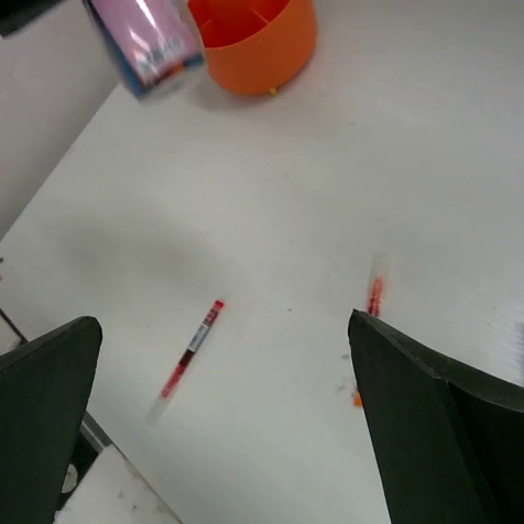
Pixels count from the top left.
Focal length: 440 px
1. moving the gripper 210mm forward: do the fingertips end up past the orange cup at (260, 41)? Format: JSON
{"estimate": false}
2. So, is the orange cup at (260, 41) currently right of my fingers? Format: JSON
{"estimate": true}
